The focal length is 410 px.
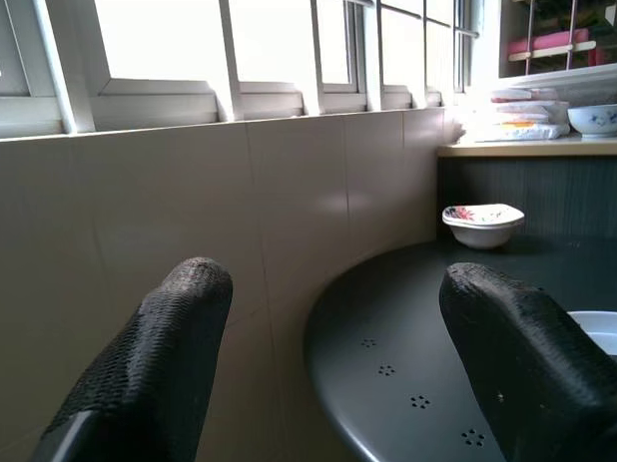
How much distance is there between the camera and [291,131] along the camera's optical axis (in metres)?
0.509

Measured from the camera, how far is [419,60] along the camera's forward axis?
868 millimetres

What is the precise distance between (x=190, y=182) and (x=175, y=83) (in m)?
0.142

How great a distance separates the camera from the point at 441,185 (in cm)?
85.5

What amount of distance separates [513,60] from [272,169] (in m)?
0.894

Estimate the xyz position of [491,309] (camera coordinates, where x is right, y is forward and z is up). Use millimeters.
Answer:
(36, 78, -16)

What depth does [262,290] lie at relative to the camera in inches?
19.73

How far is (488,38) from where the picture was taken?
1.024 metres

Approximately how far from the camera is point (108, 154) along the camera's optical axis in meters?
0.343

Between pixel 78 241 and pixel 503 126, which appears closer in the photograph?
pixel 78 241

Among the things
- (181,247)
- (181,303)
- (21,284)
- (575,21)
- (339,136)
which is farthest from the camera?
(575,21)

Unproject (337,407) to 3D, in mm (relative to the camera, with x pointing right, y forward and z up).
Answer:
(25, 347, -155)

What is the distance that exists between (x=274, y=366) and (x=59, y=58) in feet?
1.379

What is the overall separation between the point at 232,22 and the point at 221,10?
0.057 meters

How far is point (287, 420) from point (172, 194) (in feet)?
1.209

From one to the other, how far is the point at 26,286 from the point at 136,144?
0.481 ft

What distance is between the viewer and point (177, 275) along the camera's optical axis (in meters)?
0.085

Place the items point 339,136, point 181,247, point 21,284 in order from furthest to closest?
point 339,136 > point 181,247 > point 21,284

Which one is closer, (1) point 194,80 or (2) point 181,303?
(2) point 181,303

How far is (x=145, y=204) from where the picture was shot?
0.372 metres

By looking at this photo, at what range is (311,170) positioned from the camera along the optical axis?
1.805ft

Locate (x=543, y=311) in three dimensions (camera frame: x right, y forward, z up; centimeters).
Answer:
(4.2, 7.0, -1.4)

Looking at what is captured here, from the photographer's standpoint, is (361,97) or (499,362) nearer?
(499,362)
